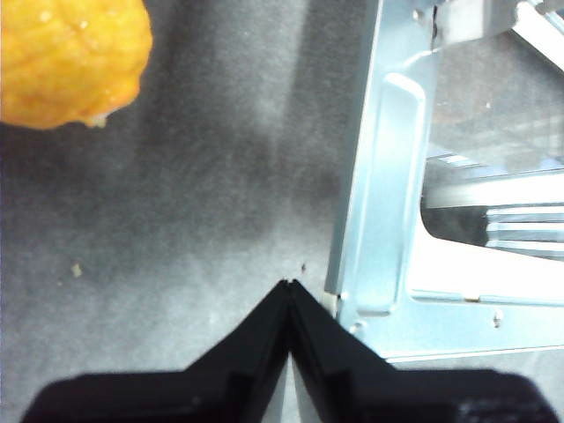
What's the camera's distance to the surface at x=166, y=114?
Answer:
The surface at x=166, y=114 is at a depth of 13.3 cm.
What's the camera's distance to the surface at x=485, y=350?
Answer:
The surface at x=485, y=350 is at a depth of 14.8 cm.
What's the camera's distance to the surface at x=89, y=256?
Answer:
The surface at x=89, y=256 is at a depth of 12.5 cm.
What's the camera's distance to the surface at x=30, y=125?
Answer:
The surface at x=30, y=125 is at a depth of 8.8 cm.
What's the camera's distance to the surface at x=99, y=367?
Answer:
The surface at x=99, y=367 is at a depth of 13.0 cm.
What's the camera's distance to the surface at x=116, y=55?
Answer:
The surface at x=116, y=55 is at a depth of 9.1 cm.
